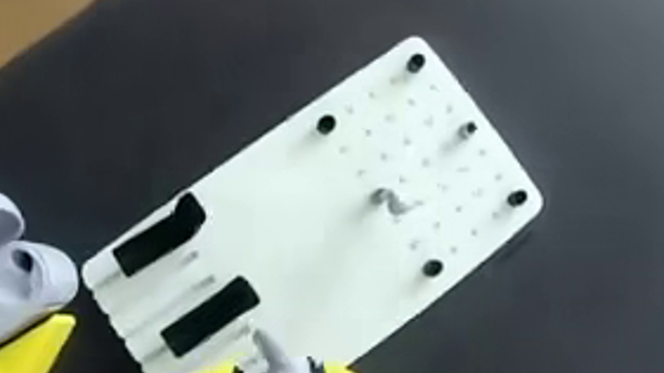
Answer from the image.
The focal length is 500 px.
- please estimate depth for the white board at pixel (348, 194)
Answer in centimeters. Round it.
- roughly 33 cm
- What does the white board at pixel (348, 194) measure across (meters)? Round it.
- roughly 0.16 m
